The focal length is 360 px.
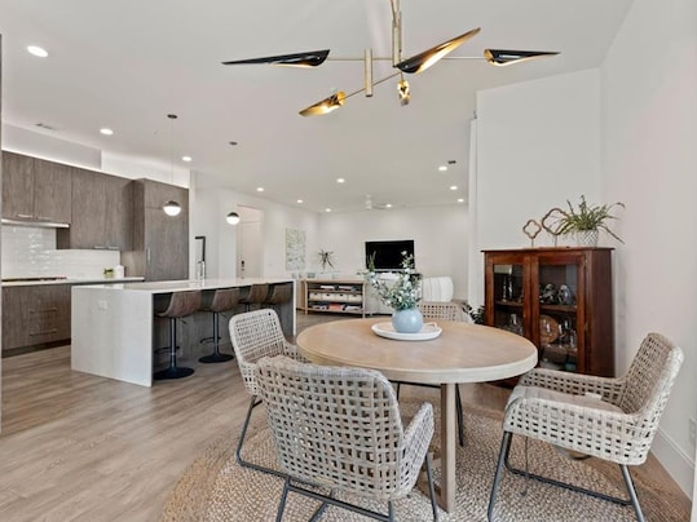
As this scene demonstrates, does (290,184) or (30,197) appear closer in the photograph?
(30,197)

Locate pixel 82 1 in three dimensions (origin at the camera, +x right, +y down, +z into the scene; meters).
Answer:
(-1.65, -1.60, 2.12)

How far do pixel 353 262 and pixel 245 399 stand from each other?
777 centimetres

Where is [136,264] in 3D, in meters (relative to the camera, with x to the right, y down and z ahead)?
(-3.34, 0.05, 5.46)

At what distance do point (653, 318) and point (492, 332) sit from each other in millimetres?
982

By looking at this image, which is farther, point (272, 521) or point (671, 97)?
point (671, 97)

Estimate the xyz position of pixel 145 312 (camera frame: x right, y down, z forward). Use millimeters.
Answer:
(-1812, 453, 3103)

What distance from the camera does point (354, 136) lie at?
4.59 meters

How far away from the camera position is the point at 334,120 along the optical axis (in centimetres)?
412

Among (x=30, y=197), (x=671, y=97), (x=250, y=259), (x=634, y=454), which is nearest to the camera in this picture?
(x=634, y=454)

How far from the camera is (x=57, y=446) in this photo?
205 cm

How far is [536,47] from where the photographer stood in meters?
2.80

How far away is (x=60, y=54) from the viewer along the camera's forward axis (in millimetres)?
2642

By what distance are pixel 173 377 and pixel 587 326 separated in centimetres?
347

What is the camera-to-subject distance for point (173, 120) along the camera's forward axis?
156 inches

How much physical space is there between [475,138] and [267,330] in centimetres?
295

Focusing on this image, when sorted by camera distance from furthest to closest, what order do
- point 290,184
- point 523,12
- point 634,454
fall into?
point 290,184
point 523,12
point 634,454

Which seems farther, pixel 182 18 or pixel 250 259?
pixel 250 259

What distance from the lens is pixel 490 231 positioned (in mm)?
3525

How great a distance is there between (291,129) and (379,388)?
3.90 metres

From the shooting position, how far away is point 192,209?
6332 millimetres

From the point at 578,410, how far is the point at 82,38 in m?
3.66

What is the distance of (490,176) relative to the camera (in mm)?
3522
